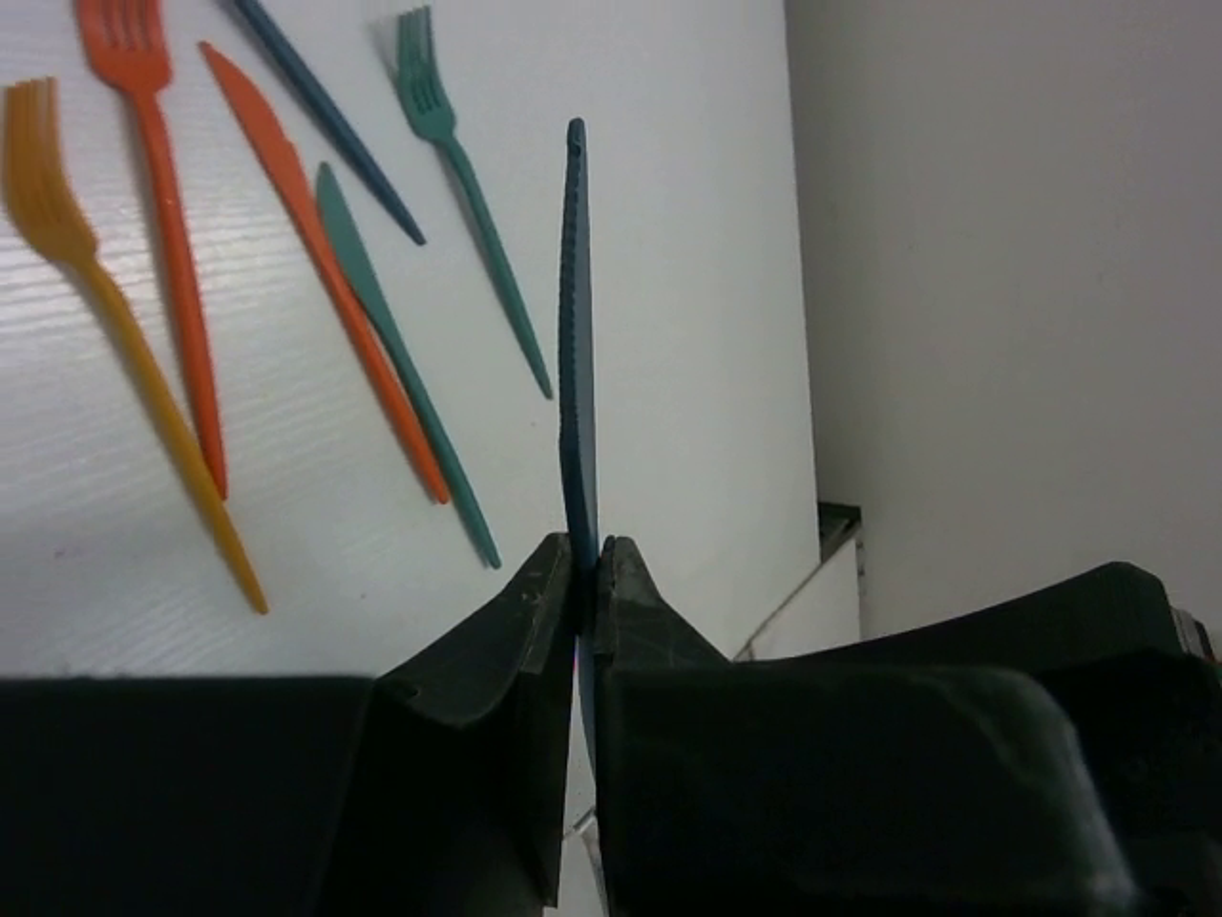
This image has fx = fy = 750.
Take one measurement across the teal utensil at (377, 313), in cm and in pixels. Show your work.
Actual size ~ 18.2 cm
Edge pixels: (317, 174), (487, 562)
Size in the image = sqrt((487 - 317)**2 + (562 - 174)**2) = 424 px
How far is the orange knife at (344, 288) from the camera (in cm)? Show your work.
Actual size ~ 17.8 cm
Edge pixels: (226, 57), (448, 491)
Size in the image = sqrt((448 - 226)**2 + (491 - 57)**2) = 487 px
Depth = focal length * actual size / size in the image = 750 * 17.8 / 487 = 27.4 cm
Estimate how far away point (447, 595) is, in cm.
34.2
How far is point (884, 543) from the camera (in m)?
0.716
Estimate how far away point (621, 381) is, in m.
0.422
